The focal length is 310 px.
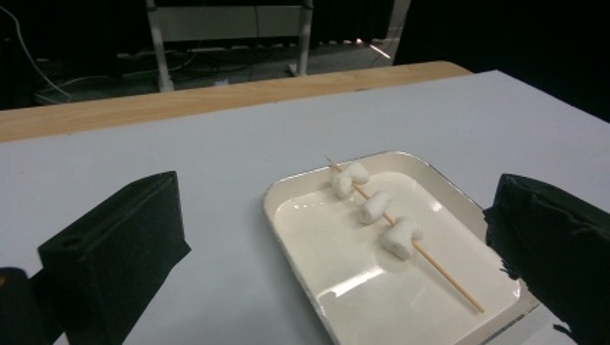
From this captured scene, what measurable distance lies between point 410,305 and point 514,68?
0.949 metres

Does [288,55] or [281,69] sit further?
[288,55]

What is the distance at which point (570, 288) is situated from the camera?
6.1 centimetres

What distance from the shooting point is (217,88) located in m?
0.412

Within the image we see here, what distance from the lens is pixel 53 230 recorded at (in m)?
0.201

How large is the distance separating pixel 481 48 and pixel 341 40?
1469 mm

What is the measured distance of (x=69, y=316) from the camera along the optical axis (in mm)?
57

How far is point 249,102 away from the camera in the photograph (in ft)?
1.278

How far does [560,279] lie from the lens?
2.50 inches

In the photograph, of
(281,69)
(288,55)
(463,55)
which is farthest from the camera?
(288,55)

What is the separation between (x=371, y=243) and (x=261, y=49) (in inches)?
83.51

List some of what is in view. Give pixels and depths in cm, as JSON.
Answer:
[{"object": "thin wooden skewer", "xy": [448, 278], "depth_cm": 19.8}]

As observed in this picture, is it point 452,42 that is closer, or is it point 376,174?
point 376,174

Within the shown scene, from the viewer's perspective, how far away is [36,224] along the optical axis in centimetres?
20.3

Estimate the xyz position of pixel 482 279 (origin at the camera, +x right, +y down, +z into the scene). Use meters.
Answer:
(0.117, 0.070, 0.204)

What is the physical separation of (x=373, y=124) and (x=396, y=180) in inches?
3.69

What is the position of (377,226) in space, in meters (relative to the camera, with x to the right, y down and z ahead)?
(0.054, 0.039, 0.231)

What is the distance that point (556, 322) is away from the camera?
0.623 feet
